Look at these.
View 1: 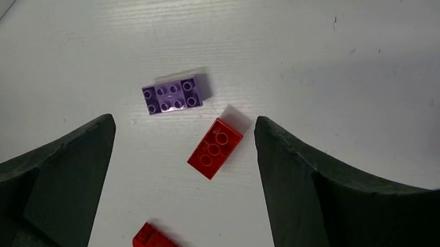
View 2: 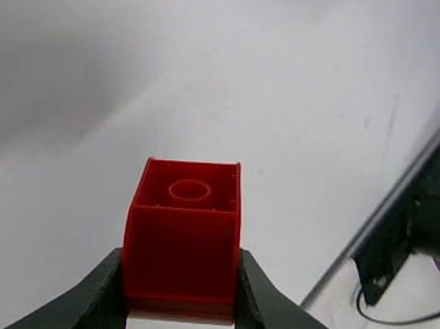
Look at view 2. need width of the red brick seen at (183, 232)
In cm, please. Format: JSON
{"value_cm": 3.0}

